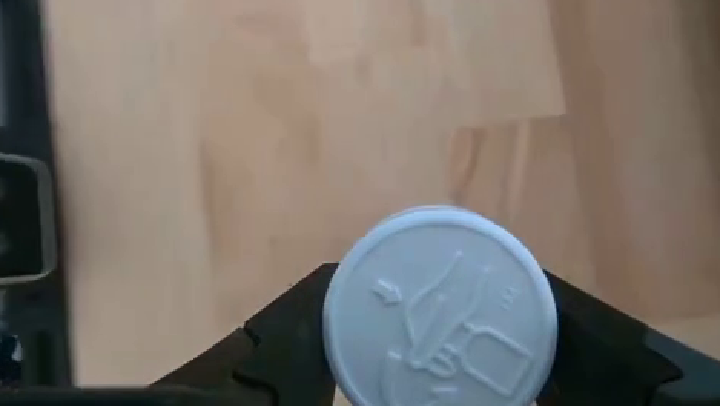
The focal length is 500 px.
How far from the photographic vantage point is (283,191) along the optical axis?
18.6 cm

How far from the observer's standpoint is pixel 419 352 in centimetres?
7.9

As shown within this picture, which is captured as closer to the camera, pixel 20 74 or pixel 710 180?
pixel 710 180

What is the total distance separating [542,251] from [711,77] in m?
0.086

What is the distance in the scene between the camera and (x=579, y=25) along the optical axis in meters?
0.178

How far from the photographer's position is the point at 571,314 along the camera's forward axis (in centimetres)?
7.9

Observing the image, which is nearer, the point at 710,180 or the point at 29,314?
the point at 710,180

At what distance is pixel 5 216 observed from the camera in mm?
168

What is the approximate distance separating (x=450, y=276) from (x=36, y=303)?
17.8 cm

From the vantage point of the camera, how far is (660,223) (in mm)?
170

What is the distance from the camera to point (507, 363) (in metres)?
0.078

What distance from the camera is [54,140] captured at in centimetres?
19.8

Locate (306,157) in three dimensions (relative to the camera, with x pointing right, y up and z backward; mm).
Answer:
(-20, 17, -186)

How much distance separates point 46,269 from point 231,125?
0.081 meters

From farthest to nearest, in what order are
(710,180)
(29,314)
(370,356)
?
(29,314), (710,180), (370,356)

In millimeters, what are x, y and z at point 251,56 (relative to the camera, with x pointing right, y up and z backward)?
(-41, 56, -192)

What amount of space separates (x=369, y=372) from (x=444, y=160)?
0.369 ft
